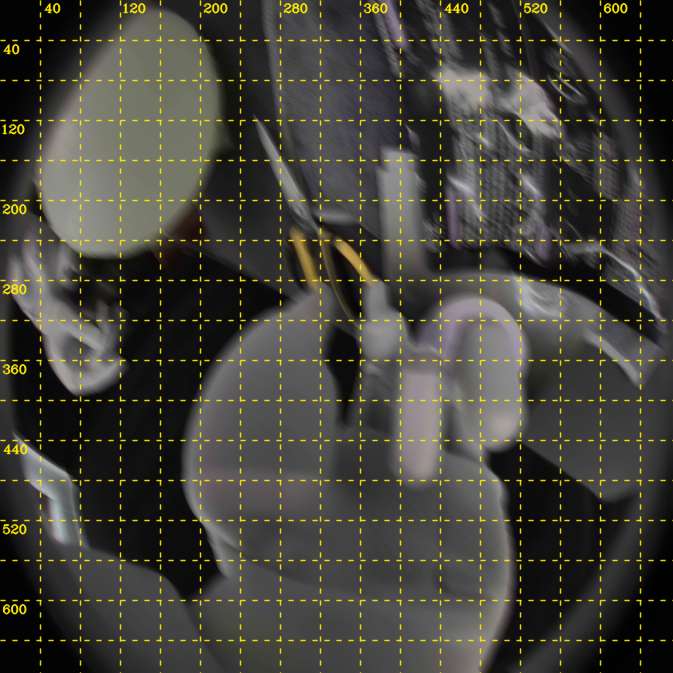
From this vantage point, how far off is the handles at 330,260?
160mm
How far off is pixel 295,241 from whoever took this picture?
171mm
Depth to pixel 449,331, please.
120mm
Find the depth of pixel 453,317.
114mm
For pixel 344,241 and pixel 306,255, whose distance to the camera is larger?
Pixel 306,255
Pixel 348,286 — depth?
180mm
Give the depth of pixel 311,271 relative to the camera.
182mm
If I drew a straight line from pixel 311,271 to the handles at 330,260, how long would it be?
29mm
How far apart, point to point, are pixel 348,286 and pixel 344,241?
43mm
